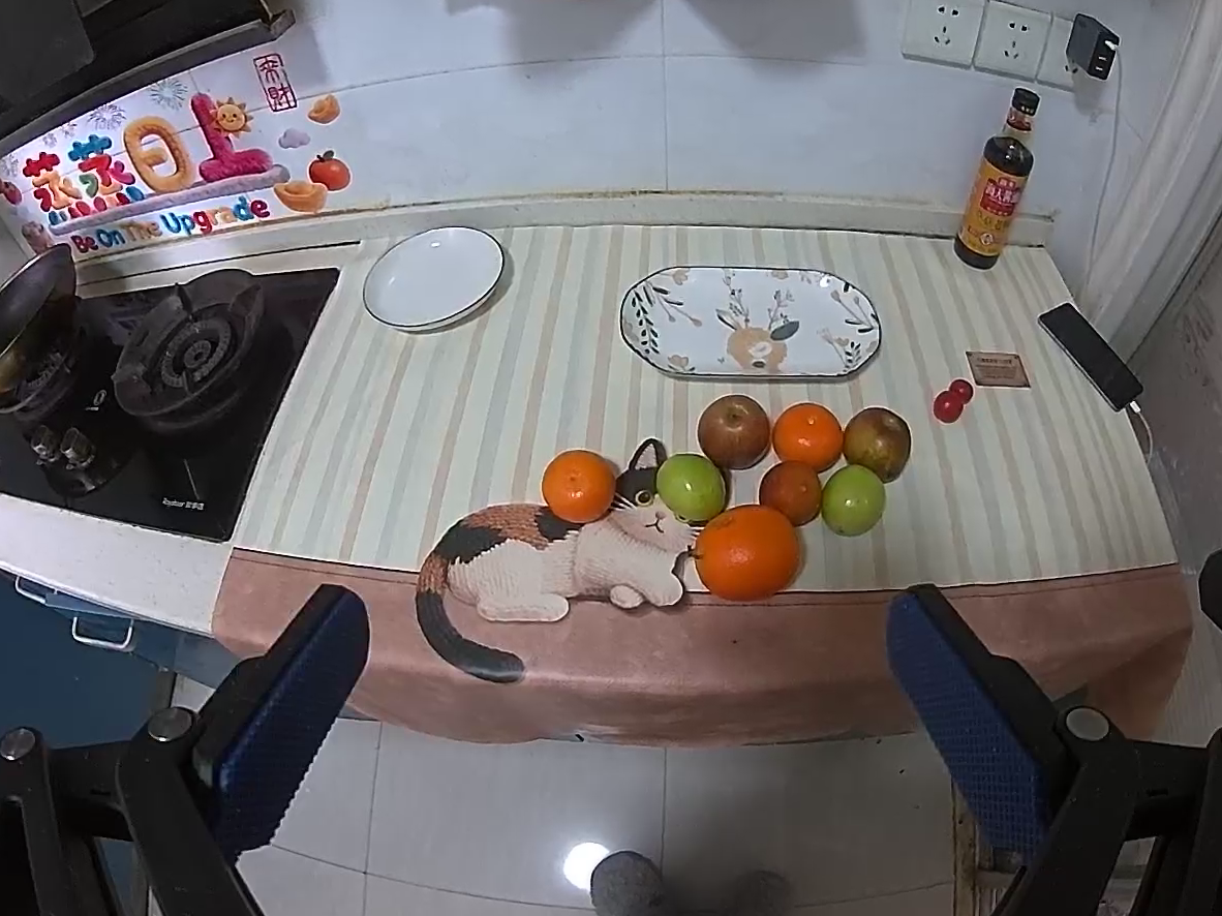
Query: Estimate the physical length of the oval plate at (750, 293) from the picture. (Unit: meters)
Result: 0.282 m
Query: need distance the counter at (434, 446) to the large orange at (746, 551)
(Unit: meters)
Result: 0.325 m
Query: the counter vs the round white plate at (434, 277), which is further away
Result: the round white plate
